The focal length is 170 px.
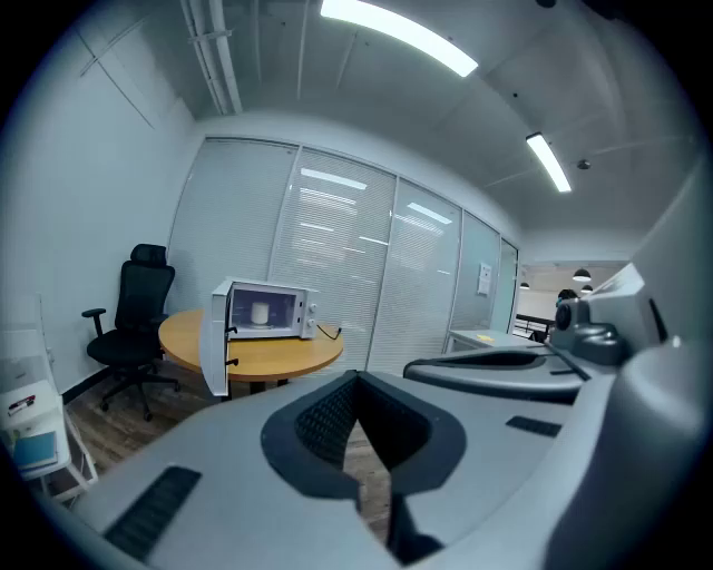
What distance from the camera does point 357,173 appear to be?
1640mm

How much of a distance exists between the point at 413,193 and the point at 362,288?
1352 millimetres

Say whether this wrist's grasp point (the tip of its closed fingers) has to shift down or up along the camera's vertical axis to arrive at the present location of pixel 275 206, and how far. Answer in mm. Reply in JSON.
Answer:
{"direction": "up", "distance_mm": 817}

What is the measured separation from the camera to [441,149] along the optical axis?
1.973 meters

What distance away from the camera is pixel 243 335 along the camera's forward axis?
647mm

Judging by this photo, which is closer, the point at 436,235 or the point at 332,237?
the point at 332,237

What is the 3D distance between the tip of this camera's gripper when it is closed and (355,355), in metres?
1.791

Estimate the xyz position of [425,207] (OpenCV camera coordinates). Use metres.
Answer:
(0.870, -0.989, 1.918)

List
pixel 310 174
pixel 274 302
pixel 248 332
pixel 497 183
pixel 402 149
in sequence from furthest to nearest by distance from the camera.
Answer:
pixel 497 183 → pixel 402 149 → pixel 310 174 → pixel 274 302 → pixel 248 332

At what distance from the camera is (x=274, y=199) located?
142.9 cm

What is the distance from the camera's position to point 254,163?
4.368ft

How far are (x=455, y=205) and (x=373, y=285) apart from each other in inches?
67.81

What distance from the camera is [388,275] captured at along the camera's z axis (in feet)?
5.922

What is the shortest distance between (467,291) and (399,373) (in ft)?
5.015

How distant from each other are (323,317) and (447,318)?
1649mm

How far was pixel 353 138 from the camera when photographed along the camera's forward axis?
5.265 ft

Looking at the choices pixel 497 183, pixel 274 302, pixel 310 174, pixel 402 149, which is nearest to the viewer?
pixel 274 302

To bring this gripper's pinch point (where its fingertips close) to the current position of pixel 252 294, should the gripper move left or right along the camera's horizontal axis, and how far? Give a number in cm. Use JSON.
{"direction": "left", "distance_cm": 52.3}

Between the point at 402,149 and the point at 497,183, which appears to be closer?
the point at 402,149

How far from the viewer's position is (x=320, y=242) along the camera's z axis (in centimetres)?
157.5

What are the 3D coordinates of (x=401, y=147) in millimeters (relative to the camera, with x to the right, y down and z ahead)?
(596, -1809, 1787)

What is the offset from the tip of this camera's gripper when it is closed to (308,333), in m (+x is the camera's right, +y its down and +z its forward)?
(-0.257, 0.195, 0.731)

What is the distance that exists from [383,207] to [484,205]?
199.1 centimetres

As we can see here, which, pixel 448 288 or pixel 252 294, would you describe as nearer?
pixel 252 294

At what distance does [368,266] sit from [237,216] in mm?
1386

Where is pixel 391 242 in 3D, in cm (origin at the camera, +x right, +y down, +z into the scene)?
(39.4, -48.4, 179.9)

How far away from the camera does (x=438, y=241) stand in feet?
6.561
